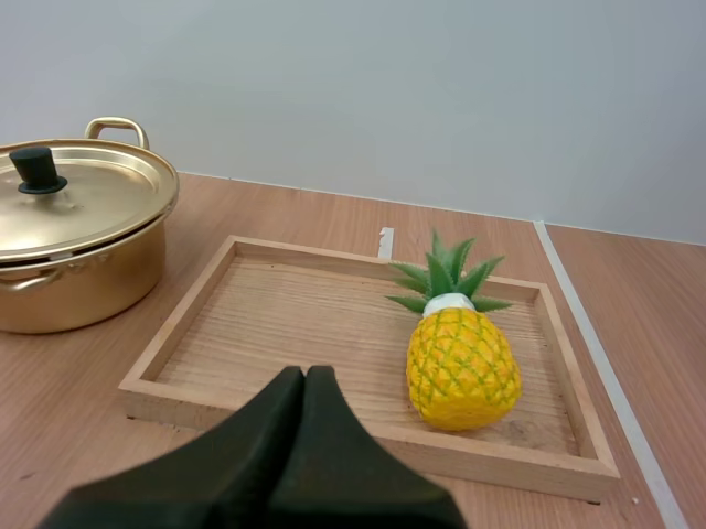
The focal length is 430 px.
Seen from the camera, the pineapple at (x=462, y=369) lies at a depth of 206 mm.
Seen from the camera, the spot at (x=366, y=101) lies at a depth of 417 mm.
Seen from the camera, the spot at (x=562, y=283) lies at a depth of 378 mm.
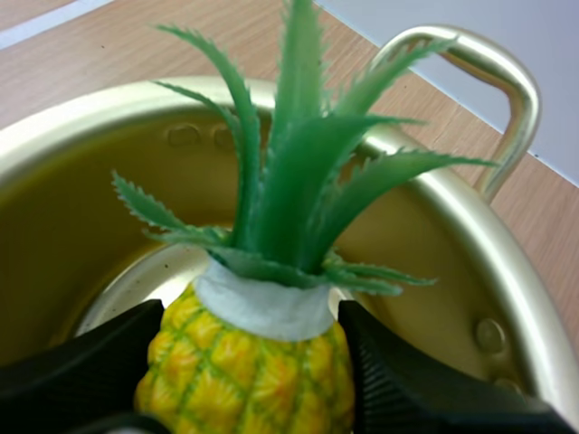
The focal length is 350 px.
Seen from the camera, the pot handle at (x=507, y=89) lies at a depth of 94 mm.
Seen from the camera, the spot at (x=112, y=314) lies at a depth of 137 mm.
Seen from the camera, the spot at (x=498, y=159) lies at a depth of 103 mm.
